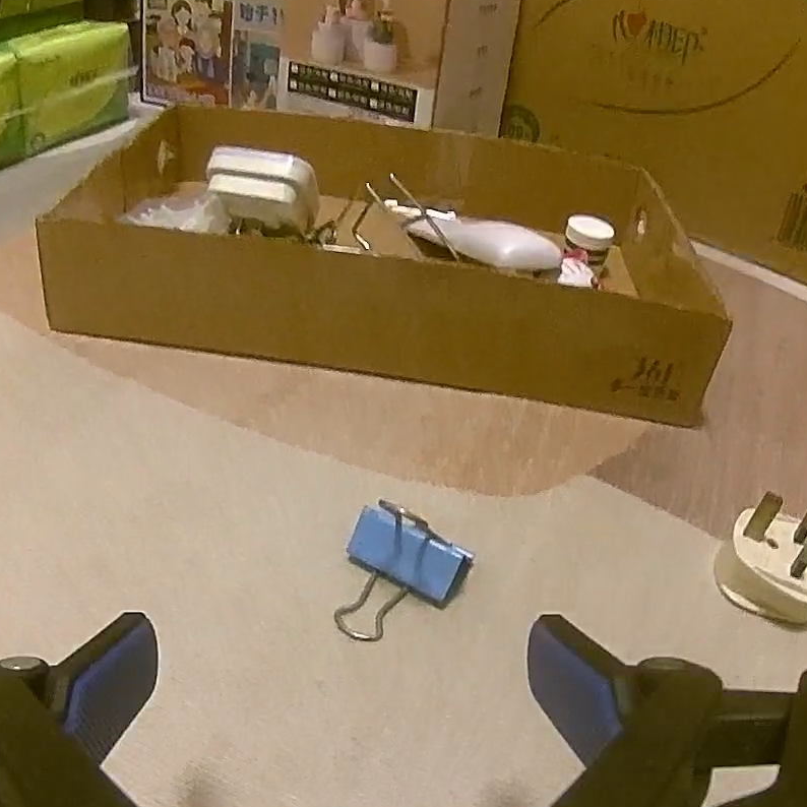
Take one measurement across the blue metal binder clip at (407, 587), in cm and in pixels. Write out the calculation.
True size ≈ 3.9 cm
Edge pixels: (350, 559), (442, 605)
Size in the image = √((442 - 350)² + (605 - 559)²) = 103 px
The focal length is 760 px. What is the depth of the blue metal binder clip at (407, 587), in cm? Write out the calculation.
Distance from the camera = focal length · true size / size in the image = 760 · 3.9 / 103 = 28.8 cm
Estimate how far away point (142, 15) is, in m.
0.642
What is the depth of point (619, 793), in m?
0.067
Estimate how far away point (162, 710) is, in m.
0.223
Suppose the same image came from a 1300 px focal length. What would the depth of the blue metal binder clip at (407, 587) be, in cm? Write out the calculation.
Distance from the camera = focal length · true size / size in the image = 1300 · 3.9 / 103 = 49.2 cm
